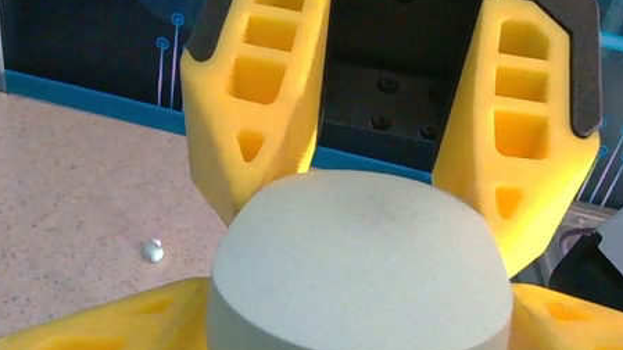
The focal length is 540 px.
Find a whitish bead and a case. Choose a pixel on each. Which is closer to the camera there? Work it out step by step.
Whitish bead: pixel (153, 250), depth ~ 51.2 cm
Case: pixel (360, 296), depth ~ 6.0 cm
Comparison: 6.0 < 51.2
Closer: case
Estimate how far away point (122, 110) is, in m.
0.75
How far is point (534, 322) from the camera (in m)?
0.07
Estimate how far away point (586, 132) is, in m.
0.10
